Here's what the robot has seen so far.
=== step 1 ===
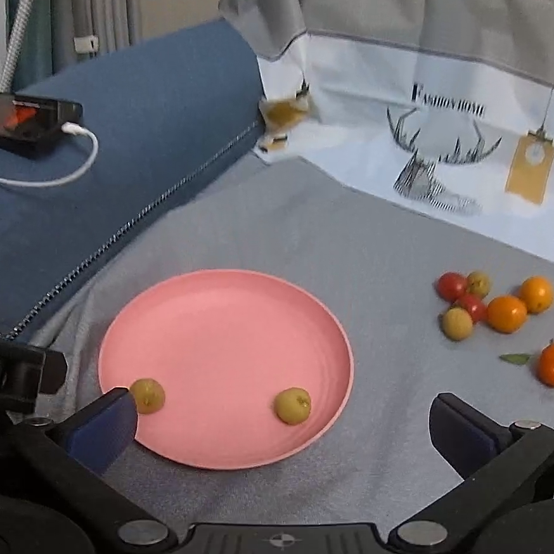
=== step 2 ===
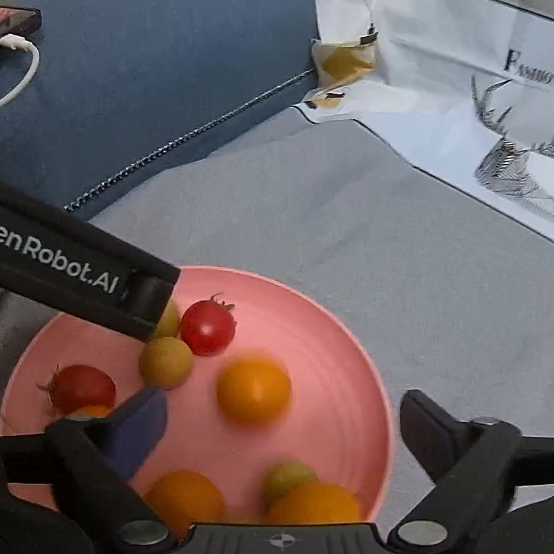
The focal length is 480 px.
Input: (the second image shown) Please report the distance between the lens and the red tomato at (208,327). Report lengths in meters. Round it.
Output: 0.26
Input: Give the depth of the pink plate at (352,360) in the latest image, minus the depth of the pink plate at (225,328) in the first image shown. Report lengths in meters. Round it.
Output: -0.15
